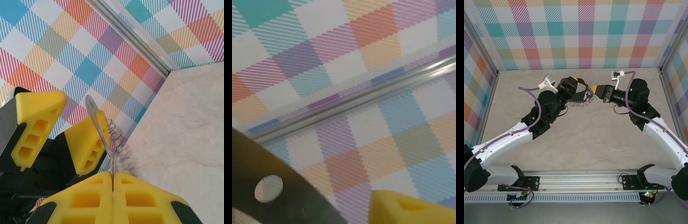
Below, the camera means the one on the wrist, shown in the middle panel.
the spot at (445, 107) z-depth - 31.7 inches.
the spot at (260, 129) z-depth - 33.9 inches.
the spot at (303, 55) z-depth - 26.9 inches.
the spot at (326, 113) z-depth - 33.4 inches.
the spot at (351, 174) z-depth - 30.9 inches.
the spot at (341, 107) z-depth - 33.3 inches.
